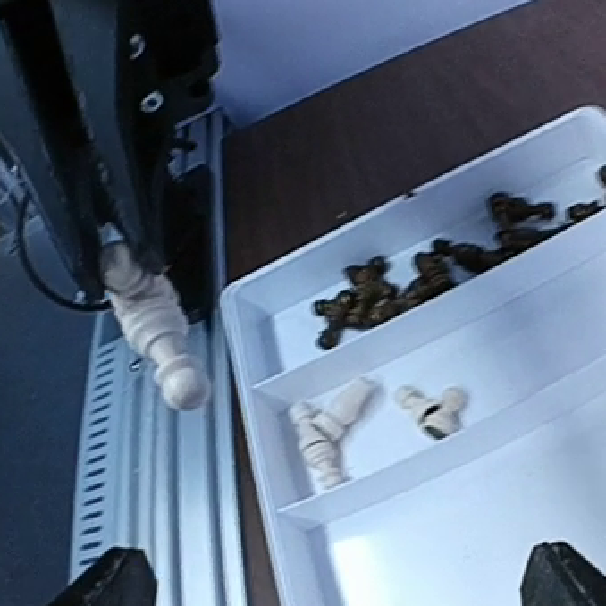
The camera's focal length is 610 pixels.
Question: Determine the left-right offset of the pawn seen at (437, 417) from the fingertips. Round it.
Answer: right 5cm

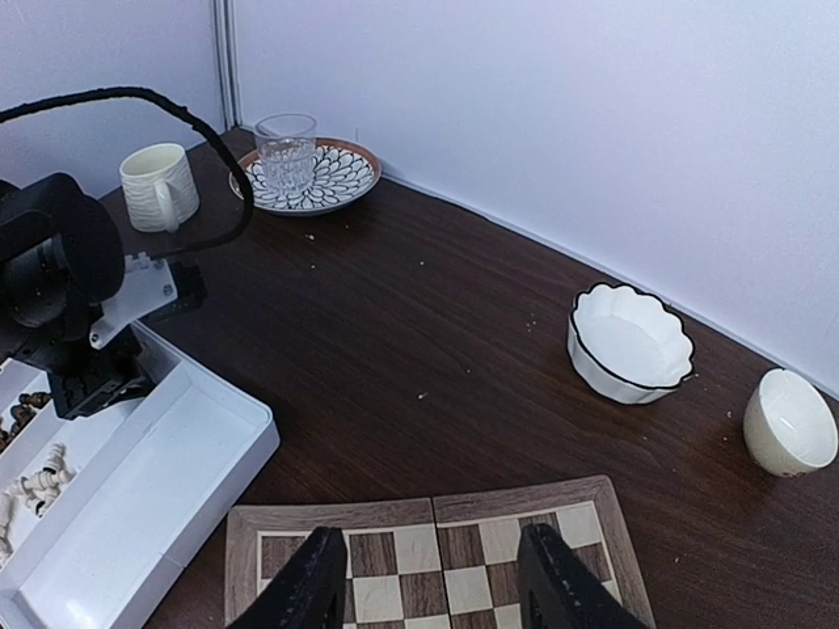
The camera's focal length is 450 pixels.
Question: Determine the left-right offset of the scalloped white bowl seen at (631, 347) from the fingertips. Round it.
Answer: right 22cm

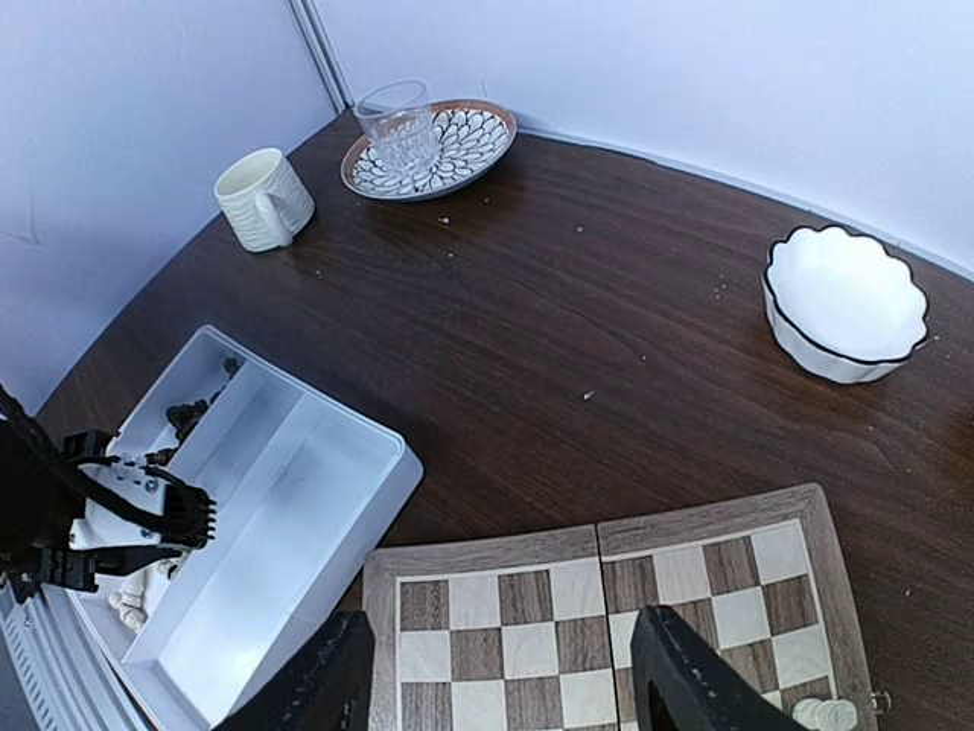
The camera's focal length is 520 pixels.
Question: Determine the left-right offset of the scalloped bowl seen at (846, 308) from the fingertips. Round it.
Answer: right 28cm

